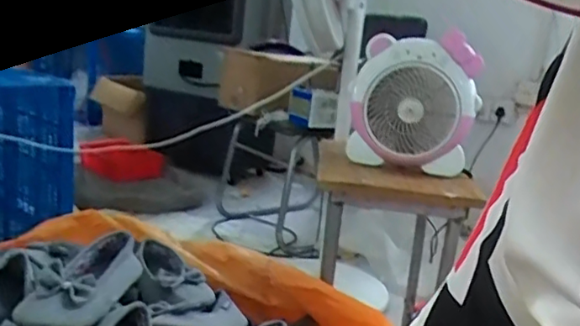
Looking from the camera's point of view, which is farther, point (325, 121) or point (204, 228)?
point (204, 228)

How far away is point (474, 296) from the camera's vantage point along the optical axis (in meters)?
0.328

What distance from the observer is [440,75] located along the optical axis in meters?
1.124

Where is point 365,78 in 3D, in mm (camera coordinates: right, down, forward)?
(149, -168, 1183)

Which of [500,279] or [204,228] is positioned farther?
[204,228]

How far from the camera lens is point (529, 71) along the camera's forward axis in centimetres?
215.1

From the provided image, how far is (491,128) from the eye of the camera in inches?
80.13

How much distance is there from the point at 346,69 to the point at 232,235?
3.128 feet

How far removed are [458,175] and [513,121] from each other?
104.4cm

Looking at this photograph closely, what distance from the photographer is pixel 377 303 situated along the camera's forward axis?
6.742 ft

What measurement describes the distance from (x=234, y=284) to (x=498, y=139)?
3.799 feet

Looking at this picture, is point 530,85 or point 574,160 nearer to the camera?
point 574,160

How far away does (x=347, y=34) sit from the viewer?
145.7 cm

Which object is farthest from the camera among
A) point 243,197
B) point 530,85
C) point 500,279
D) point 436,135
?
point 243,197

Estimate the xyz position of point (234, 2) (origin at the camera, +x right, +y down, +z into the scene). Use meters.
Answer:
(-0.195, -0.557, 2.073)

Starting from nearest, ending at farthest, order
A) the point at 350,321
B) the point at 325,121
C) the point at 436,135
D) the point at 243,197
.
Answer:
the point at 350,321 → the point at 436,135 → the point at 325,121 → the point at 243,197

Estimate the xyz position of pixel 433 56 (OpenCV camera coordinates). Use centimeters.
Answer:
(27.4, -20.3, 113.9)

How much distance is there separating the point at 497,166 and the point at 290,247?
755 mm

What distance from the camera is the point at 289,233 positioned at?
2.150 m

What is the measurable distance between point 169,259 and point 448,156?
0.573 meters

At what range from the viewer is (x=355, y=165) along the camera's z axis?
3.963ft

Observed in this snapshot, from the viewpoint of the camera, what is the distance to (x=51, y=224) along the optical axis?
1458mm

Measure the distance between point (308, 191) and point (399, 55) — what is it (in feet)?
4.478
